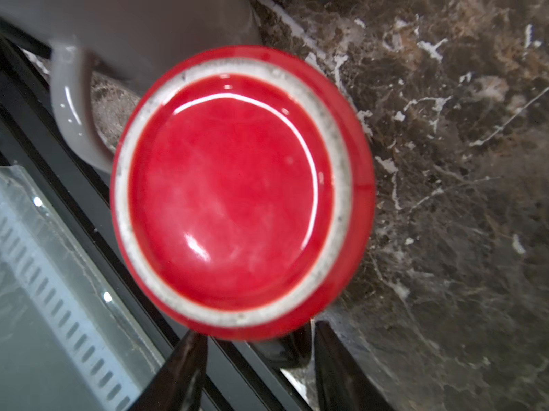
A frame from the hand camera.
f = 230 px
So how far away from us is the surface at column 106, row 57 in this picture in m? 0.075 m
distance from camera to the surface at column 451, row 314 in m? 0.131 m
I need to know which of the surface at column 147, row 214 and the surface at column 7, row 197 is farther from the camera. the surface at column 7, row 197
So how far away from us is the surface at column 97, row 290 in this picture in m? 0.167 m
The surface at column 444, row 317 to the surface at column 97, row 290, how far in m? 0.230 m
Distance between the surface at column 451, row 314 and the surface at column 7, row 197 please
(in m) 0.333 m
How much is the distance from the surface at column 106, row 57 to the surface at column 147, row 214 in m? 0.055 m
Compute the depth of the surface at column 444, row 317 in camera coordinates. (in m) 0.132 m
